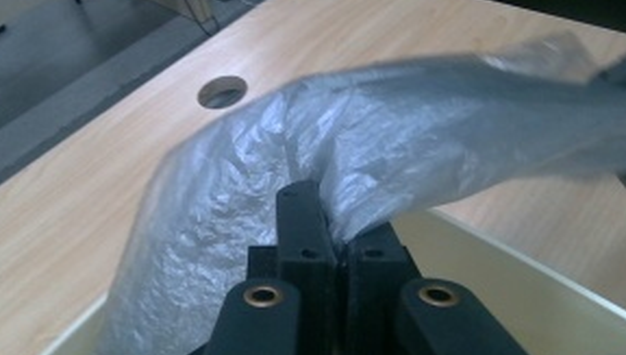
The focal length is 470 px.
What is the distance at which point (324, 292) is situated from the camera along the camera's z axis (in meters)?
0.077

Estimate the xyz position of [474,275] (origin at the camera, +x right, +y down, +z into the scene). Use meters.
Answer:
(0.052, 0.032, 0.158)

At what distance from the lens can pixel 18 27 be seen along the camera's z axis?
6.131 feet

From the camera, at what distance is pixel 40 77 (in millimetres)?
1610

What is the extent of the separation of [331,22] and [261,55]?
8.3 cm

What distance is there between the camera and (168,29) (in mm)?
1700

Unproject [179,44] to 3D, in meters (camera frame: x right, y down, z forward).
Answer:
(-0.467, -0.461, 1.623)

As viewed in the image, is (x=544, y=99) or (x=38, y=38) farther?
(x=38, y=38)

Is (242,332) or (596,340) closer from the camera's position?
(242,332)

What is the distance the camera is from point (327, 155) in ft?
0.385

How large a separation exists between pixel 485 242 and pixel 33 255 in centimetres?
33.9

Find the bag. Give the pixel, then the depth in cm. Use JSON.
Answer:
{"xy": [420, 129], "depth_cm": 11.0}

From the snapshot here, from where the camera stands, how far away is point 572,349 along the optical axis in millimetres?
146

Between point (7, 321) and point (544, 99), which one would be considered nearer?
point (544, 99)

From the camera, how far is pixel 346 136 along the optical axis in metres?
0.117

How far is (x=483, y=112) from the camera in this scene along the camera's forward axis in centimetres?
11.0

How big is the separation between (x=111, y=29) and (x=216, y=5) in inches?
16.56

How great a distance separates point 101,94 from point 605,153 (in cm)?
159.2
